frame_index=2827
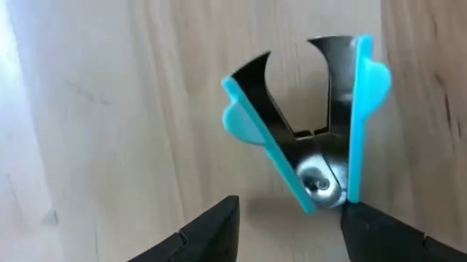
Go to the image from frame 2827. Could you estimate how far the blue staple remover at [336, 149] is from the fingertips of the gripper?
Approx. 3.5 cm
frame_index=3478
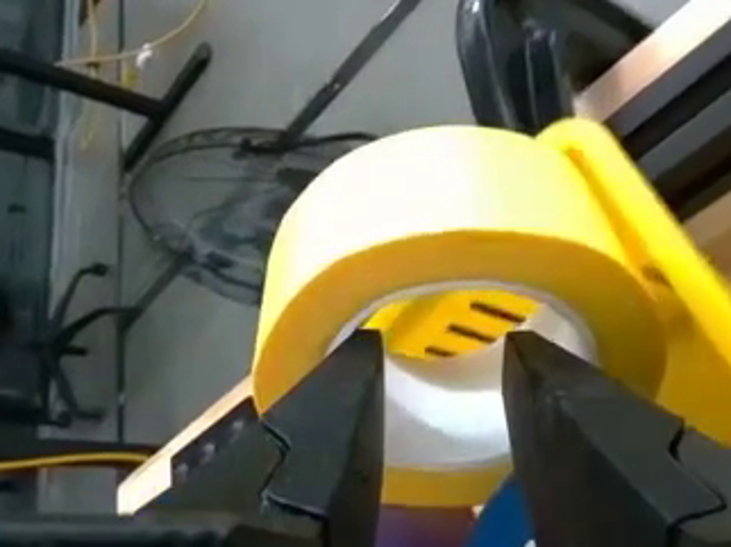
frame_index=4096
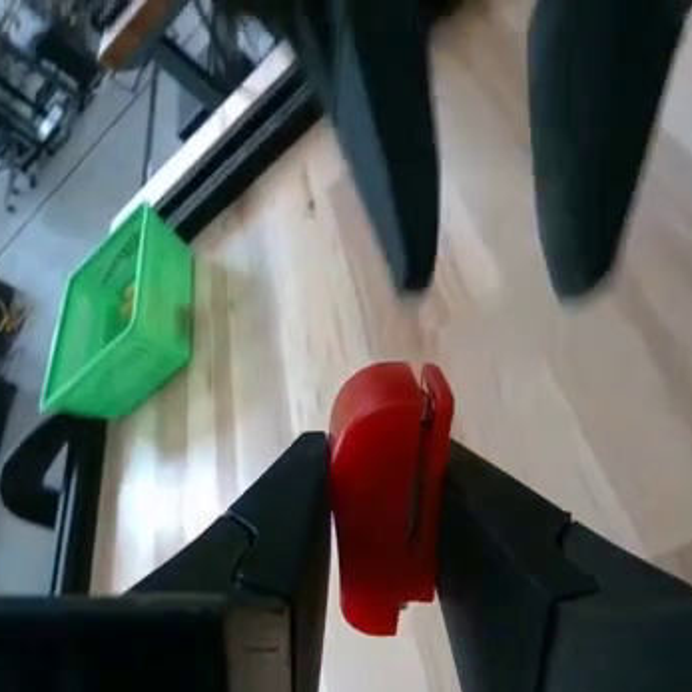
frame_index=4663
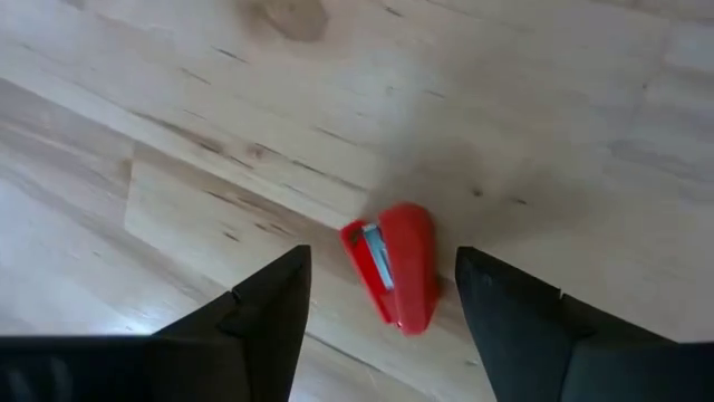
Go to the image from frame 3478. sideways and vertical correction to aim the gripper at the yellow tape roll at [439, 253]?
Left 0.2 cm, then up 2.2 cm
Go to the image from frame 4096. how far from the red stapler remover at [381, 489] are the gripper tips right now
Approx. 1.9 cm
